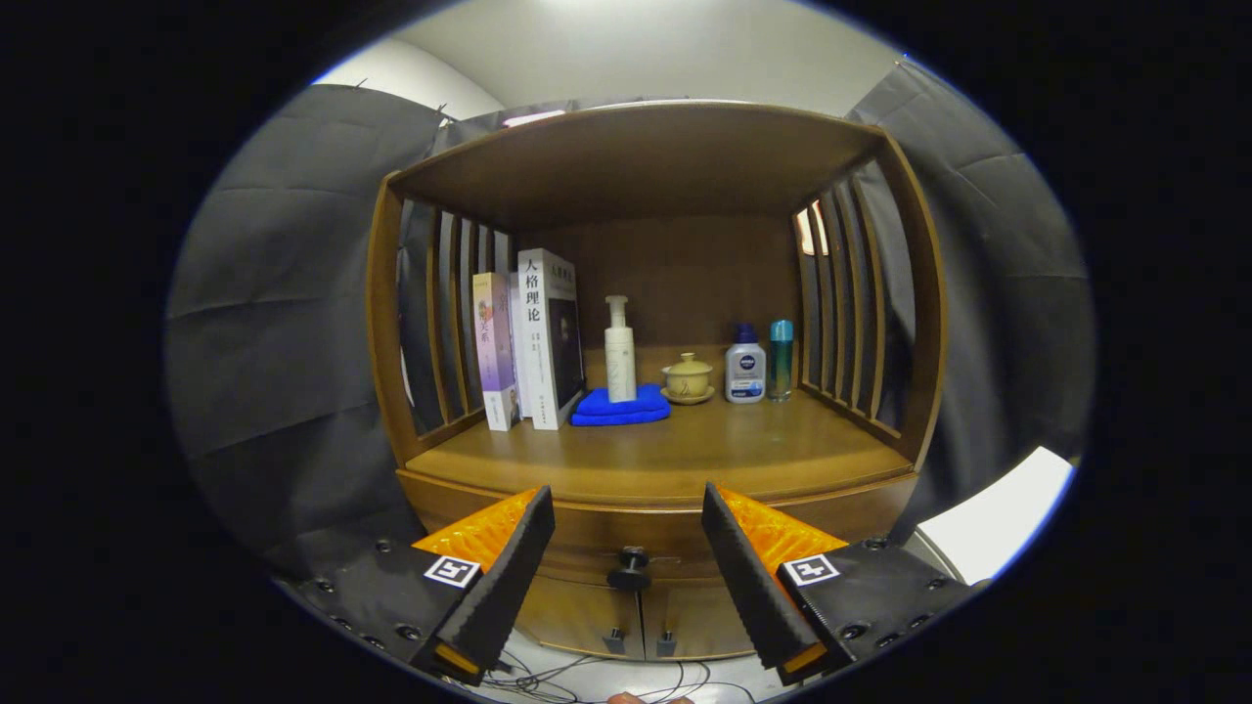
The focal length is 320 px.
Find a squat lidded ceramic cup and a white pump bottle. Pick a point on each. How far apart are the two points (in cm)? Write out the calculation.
Squat lidded ceramic cup: pixel (688, 378), depth ≈ 45.6 cm
White pump bottle: pixel (619, 357), depth ≈ 45.5 cm
Difference across the image ≈ 10.4 cm
Depth difference = 45.6 − 45.5 = 0.1 cm
Distance = √(difference across the image² + depth difference²) = √(10.4² + 0.1²) = 10.4 cm
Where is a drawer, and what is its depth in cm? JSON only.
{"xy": [631, 535], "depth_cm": 22.8}
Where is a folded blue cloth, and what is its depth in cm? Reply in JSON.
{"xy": [624, 412], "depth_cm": 40.7}
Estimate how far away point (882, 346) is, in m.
0.270
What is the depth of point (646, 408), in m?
0.410
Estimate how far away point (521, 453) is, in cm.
31.8
